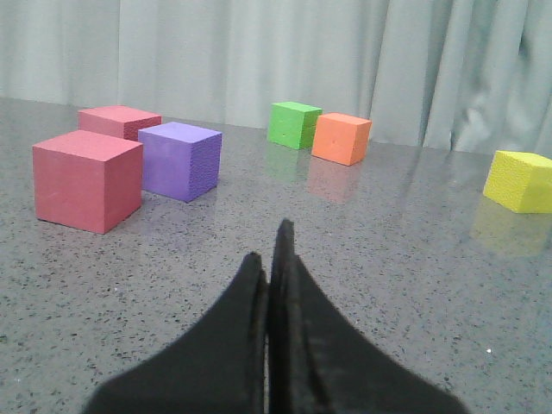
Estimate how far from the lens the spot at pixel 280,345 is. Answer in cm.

About 9.0 cm.

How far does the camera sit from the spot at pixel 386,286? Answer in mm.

About 316 mm.

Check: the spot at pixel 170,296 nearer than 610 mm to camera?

yes

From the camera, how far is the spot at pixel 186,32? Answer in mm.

I'd say 708 mm.

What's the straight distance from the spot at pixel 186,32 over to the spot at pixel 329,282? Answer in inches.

Around 21.6 in, point to point.

